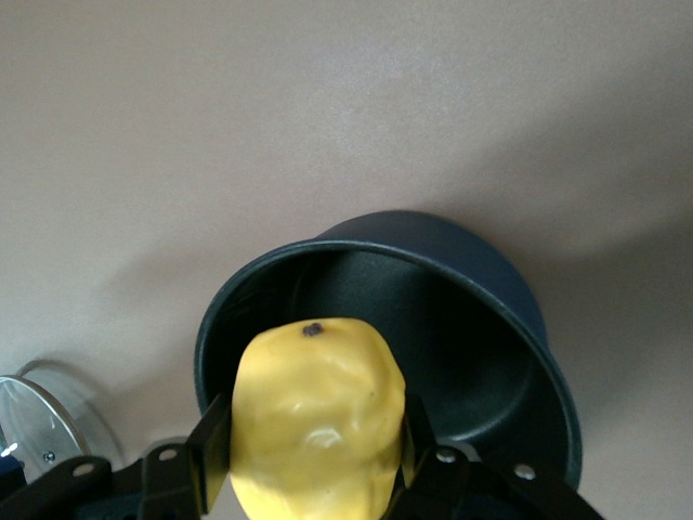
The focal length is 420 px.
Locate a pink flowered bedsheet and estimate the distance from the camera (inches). Not in this picture.
